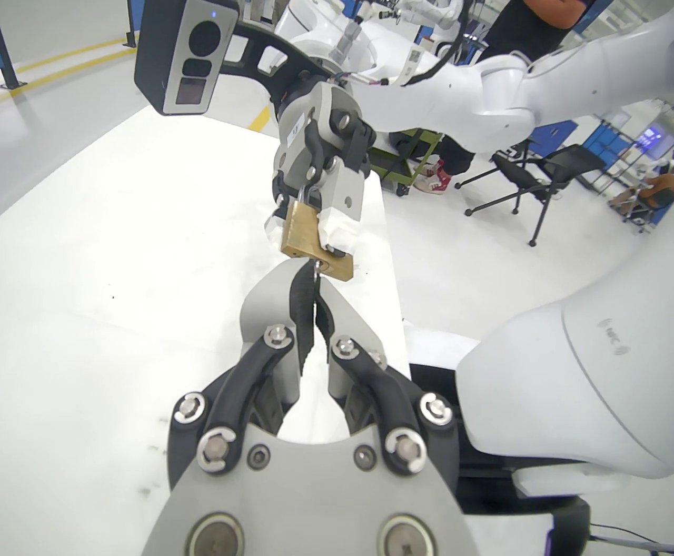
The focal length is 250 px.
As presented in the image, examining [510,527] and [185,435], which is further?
[510,527]

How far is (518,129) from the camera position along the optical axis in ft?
1.122

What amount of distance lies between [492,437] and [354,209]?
14.82 inches

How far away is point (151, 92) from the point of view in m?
0.130

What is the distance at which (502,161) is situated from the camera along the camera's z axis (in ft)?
6.766

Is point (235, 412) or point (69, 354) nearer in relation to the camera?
point (235, 412)

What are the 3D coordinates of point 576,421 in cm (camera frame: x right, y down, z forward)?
(26.8, 14.6, 23.8)

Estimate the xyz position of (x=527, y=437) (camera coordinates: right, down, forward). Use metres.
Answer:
(0.248, 0.186, 0.280)

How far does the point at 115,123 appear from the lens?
1.546 meters

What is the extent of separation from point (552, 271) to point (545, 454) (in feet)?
8.080

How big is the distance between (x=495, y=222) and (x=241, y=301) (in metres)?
2.578

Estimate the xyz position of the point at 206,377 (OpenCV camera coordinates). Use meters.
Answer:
(-0.120, 0.102, 0.264)

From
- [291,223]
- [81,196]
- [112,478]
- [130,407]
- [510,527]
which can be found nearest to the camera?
[291,223]

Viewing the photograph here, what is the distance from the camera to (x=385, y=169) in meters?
1.772

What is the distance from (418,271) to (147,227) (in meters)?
1.389

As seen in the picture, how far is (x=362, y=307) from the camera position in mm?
386

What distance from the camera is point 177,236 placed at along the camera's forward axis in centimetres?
36.6

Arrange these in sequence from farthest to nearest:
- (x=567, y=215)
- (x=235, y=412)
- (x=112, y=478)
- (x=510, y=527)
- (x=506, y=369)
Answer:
(x=567, y=215) > (x=510, y=527) > (x=506, y=369) > (x=112, y=478) > (x=235, y=412)

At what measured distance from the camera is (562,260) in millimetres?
2226

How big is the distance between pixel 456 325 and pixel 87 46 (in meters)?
3.665

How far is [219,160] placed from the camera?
1.663 ft

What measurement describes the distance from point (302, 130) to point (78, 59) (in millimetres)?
3238

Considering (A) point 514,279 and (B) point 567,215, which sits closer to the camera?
(A) point 514,279
